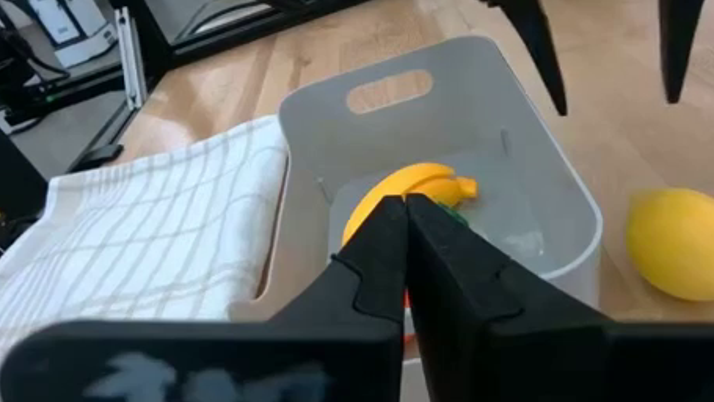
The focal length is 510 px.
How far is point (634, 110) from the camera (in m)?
0.328
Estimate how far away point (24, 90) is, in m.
0.787
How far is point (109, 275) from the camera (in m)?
0.337
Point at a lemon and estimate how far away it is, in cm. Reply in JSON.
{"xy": [686, 234], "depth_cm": 19.9}
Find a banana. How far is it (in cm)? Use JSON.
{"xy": [429, 179], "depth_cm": 29.3}
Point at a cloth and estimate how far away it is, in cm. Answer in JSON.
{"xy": [146, 244], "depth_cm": 36.3}
